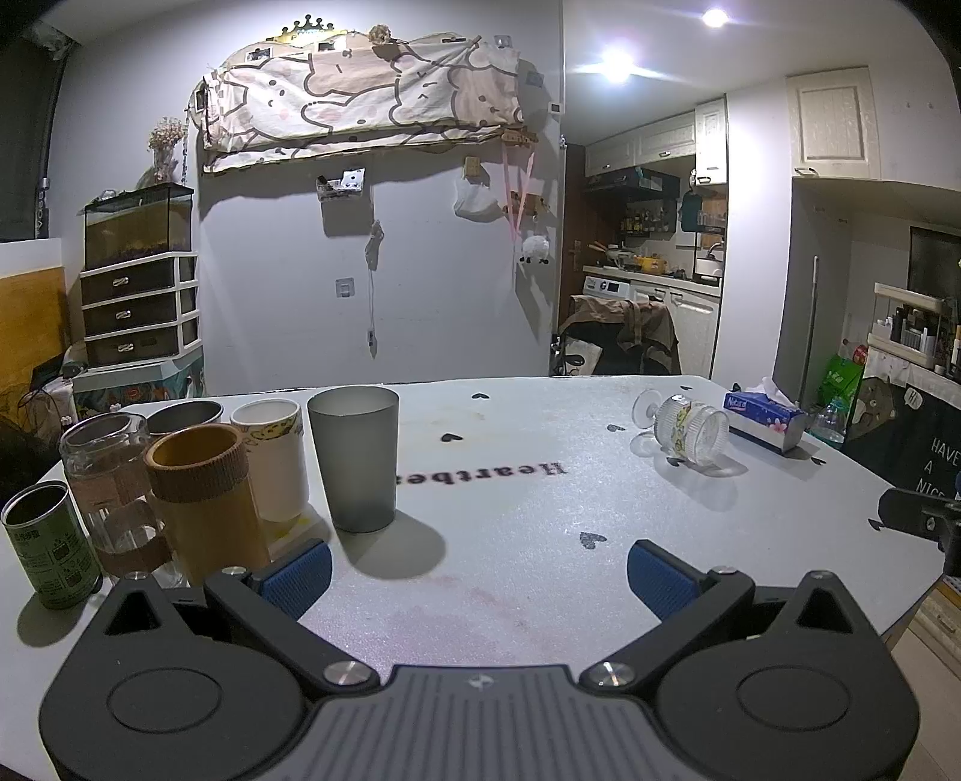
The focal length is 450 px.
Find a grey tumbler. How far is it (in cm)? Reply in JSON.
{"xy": [358, 457], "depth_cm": 34.7}
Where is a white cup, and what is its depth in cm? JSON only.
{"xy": [274, 457], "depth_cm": 34.7}
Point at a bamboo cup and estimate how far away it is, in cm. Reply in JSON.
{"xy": [205, 499], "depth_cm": 23.4}
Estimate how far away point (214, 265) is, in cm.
110.2
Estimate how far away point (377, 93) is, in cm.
98.6
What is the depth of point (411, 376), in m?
1.386
